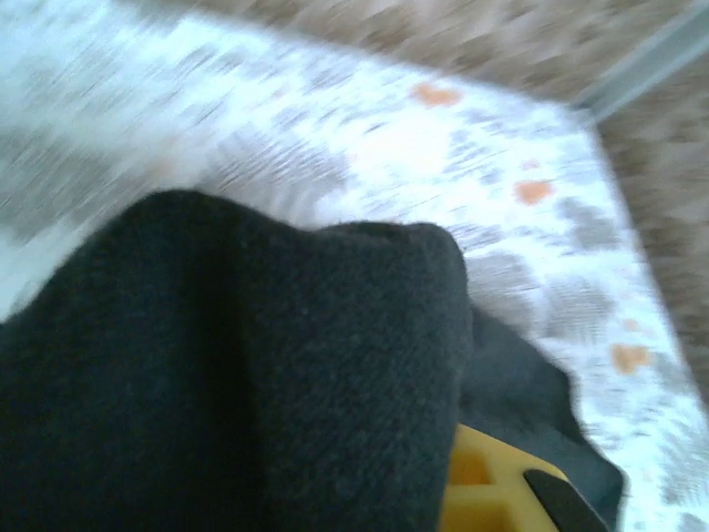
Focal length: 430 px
**Question:** what depth is the point at <680, 348> at
Give it in mm. Answer in a sentence.
**Answer:** The distance from the camera to the point at <680, 348> comes out to 601 millimeters.

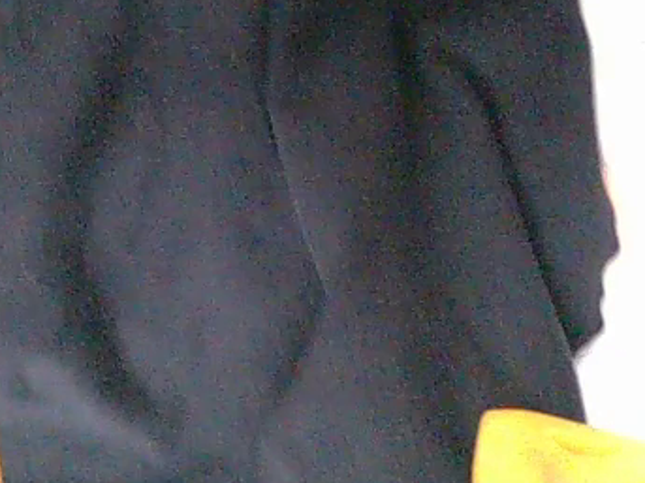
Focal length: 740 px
**Question:** what depth is the point at <279, 314> at
Give it in mm. Answer in a sentence.
**Answer:** The distance from the camera to the point at <279, 314> comes out to 178 millimeters.

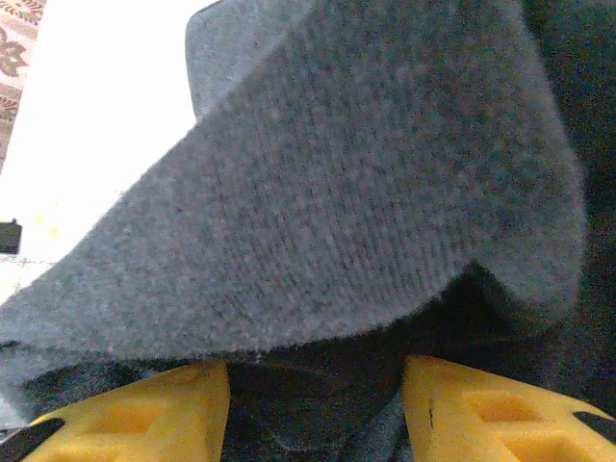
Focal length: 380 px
**Question:** what depth is the point at <115, 60> at
Give it in mm. Answer in a sentence.
**Answer:** The distance from the camera to the point at <115, 60> comes out to 365 millimeters.

